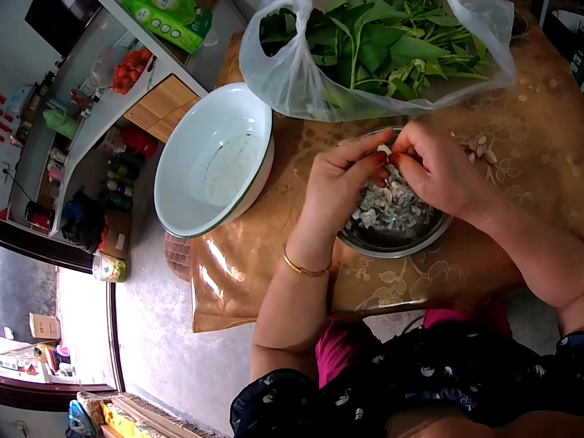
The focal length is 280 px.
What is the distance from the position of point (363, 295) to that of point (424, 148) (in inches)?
8.58

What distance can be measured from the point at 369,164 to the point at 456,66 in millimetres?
258

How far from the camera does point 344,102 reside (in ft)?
0.944

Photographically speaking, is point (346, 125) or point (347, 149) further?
point (346, 125)

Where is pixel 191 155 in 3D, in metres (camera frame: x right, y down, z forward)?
(-0.227, -0.134, 0.567)

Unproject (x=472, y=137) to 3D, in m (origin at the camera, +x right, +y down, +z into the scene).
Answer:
(0.259, -0.121, 0.325)

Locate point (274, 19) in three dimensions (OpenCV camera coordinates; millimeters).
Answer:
(-47, -307, 347)

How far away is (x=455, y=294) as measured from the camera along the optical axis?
0.299m

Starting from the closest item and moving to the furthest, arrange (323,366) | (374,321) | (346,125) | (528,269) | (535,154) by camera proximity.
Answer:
(528,269) < (535,154) < (346,125) < (323,366) < (374,321)

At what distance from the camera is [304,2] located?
140 mm

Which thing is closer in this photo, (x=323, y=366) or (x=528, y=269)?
(x=528, y=269)

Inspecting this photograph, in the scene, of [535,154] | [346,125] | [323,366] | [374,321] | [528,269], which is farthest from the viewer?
[374,321]

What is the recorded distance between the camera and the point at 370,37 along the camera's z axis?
28.3cm

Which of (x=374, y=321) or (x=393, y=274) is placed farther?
(x=374, y=321)

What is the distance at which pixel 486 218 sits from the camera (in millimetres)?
214

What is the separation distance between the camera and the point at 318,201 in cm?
28.3

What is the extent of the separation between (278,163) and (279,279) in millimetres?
230

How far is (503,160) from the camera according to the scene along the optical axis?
0.302 meters

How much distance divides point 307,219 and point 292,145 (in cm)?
23.1

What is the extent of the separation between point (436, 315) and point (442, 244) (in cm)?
23.1

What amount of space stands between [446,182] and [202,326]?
504 millimetres

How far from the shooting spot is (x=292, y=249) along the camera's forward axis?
1.039ft

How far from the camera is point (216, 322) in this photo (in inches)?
19.39
